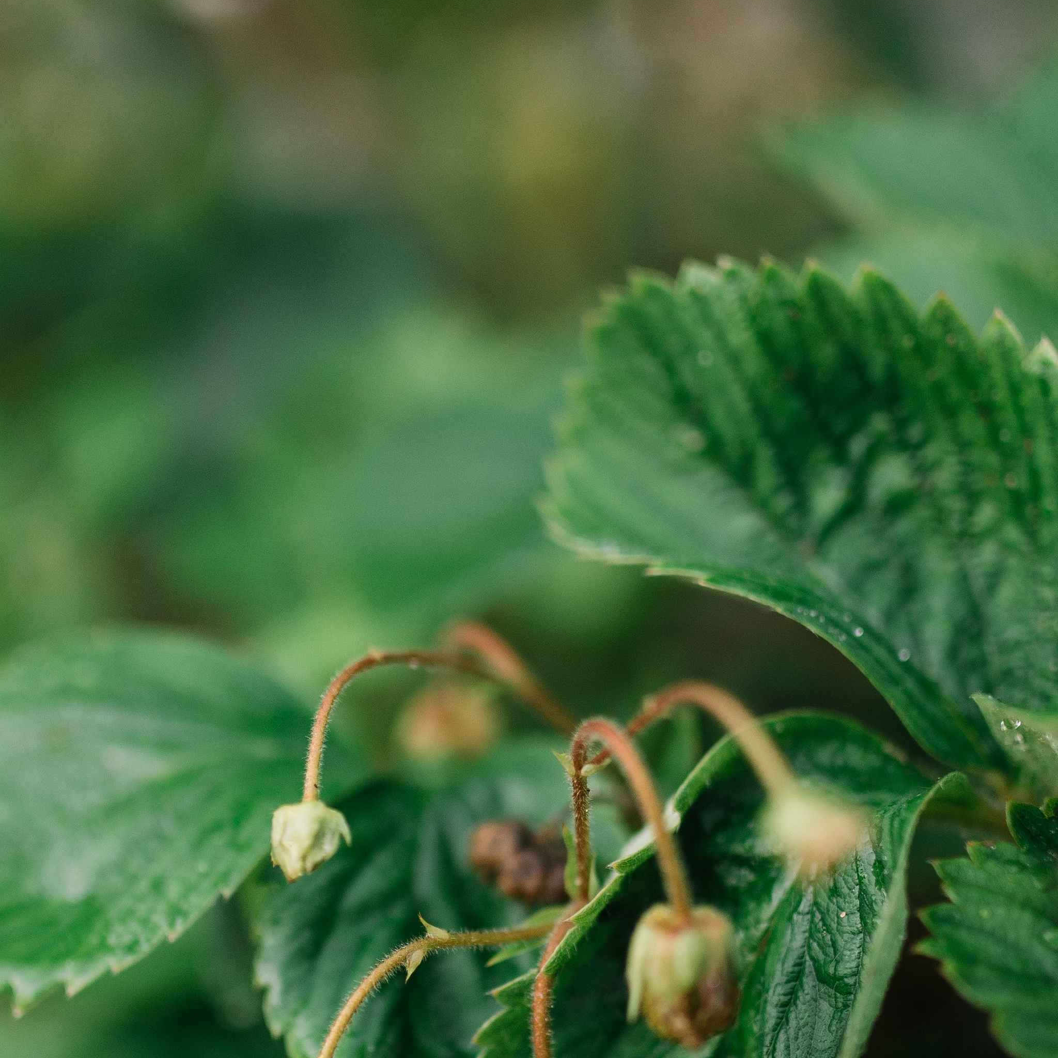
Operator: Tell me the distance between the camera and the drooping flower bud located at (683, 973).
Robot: 175 mm
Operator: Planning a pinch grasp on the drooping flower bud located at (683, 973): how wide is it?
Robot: 9 mm
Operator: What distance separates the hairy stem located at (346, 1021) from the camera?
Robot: 187 mm
